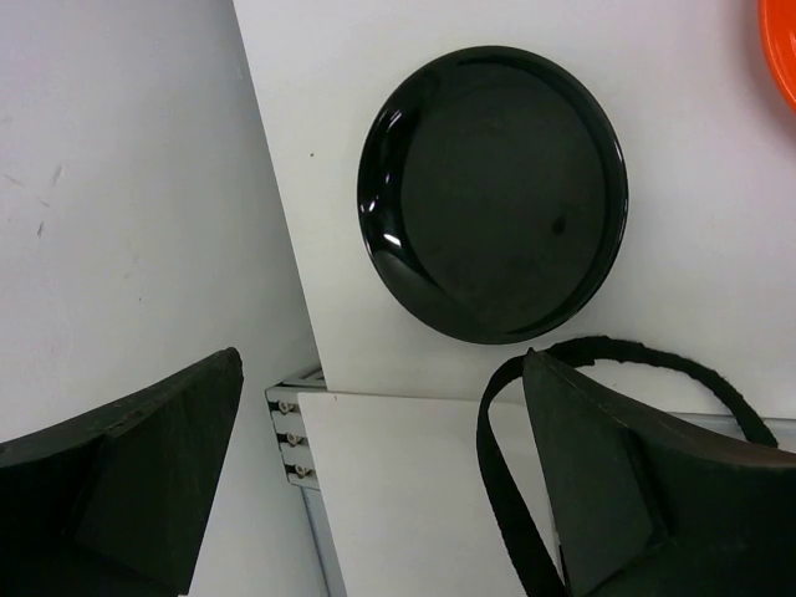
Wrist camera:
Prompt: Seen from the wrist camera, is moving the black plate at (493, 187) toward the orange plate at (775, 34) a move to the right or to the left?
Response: right

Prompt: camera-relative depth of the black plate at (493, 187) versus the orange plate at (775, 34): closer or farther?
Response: farther

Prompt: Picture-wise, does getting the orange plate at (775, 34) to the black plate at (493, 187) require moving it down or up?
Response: down

